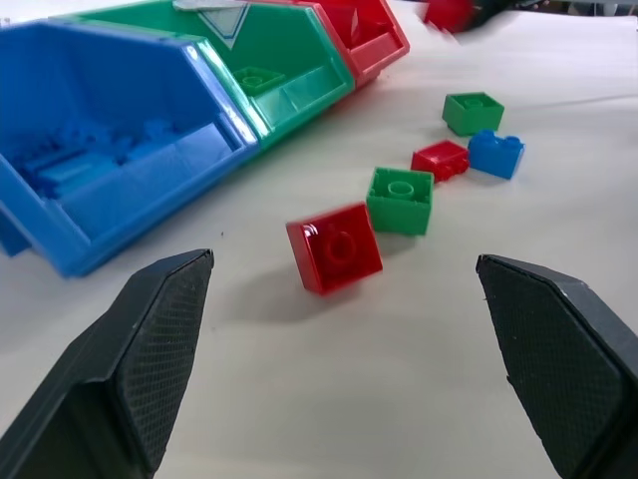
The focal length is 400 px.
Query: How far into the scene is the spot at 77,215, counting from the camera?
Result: 6 in.
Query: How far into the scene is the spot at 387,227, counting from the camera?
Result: 8 in.
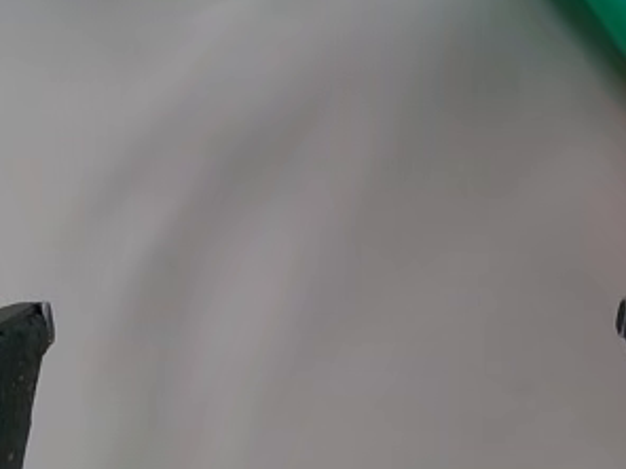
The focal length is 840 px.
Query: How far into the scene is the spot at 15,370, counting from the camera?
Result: 4 in.
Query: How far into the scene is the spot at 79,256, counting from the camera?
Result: 7 in.
